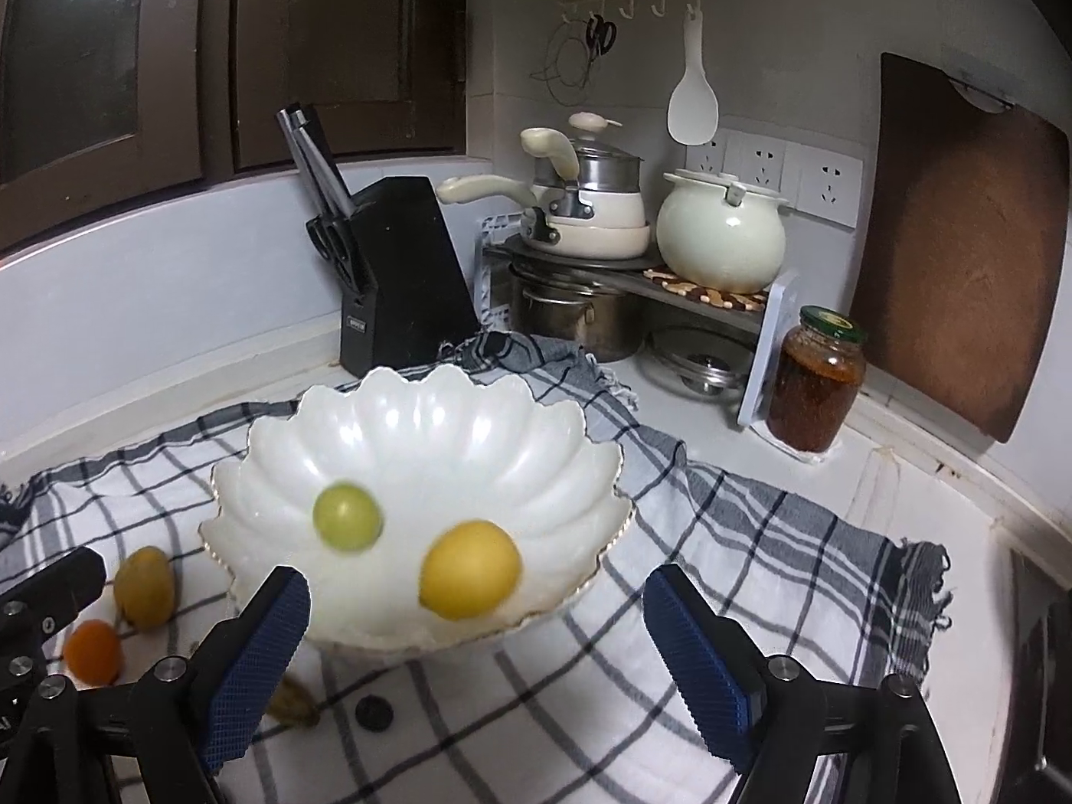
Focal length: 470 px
To start with the rightmost of the two items in the image, which should the arm pick up, the yellow mango or the green fruit at [347, 515]? Answer: the green fruit
Putting the yellow mango and the green fruit at [347, 515] in a lunchbox without changing their sideways order in the image, on which side does the yellow mango end up: right or left? Answer: left
Suppose the white scalloped bowl at [439, 418] exactly fills one box and the green fruit at [347, 515] exactly fills another. Which box holds the white scalloped bowl at [439, 418], the smaller box or the bigger box? Answer: the bigger box
For a product photo, which of the white scalloped bowl at [439, 418] or the green fruit at [347, 515] would need the bigger light tent? Answer: the white scalloped bowl
